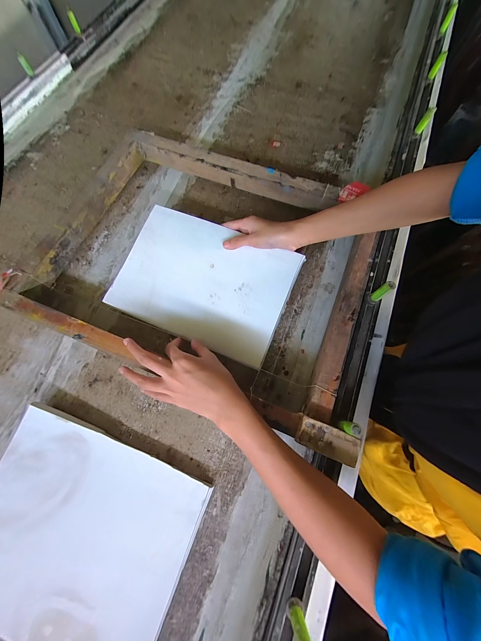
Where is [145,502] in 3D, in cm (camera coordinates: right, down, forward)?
(-12.2, 23.3, 30.3)

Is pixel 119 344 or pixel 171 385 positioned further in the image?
pixel 119 344

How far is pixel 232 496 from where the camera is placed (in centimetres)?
31.2

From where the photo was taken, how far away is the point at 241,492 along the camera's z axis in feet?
1.03

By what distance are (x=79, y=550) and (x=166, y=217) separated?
47.2cm

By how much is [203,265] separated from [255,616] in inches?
17.80

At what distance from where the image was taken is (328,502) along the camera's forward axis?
9.08 inches

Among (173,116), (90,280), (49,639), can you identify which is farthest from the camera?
(173,116)

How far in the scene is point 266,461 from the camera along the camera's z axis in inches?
9.66

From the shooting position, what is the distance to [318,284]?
402 mm

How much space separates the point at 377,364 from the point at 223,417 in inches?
9.84

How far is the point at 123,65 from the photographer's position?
24.00 inches

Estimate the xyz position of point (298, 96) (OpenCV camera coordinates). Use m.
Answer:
(0.137, -0.532, 0.548)

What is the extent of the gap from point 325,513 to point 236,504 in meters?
0.14

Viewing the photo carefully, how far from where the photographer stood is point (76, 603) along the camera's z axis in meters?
0.27

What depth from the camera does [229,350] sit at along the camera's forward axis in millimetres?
358

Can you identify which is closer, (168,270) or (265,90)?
(168,270)

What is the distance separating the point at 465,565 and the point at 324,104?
78.2 centimetres

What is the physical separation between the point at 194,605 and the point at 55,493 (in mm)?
216

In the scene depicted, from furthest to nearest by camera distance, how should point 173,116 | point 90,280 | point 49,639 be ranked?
point 173,116
point 90,280
point 49,639

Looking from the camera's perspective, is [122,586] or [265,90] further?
[265,90]

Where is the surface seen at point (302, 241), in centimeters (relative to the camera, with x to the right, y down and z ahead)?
(9.7, -12.3, 36.2)

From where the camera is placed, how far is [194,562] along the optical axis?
0.29 m
